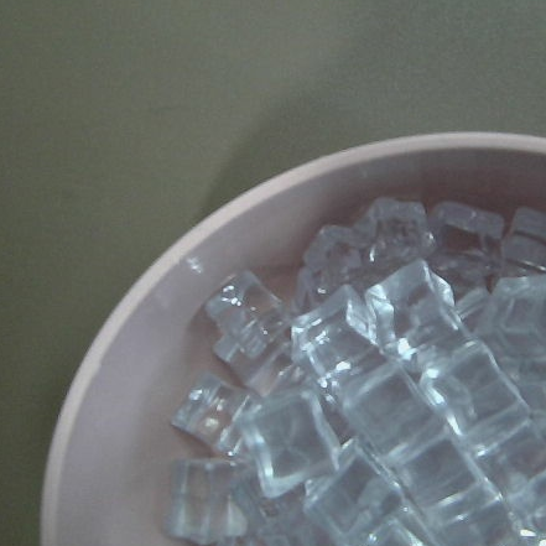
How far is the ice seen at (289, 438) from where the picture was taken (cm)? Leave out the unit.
17.0
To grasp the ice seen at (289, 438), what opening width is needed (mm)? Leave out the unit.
24
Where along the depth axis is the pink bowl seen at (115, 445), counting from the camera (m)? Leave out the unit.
0.162
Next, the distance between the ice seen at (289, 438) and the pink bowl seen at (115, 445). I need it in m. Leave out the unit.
0.049
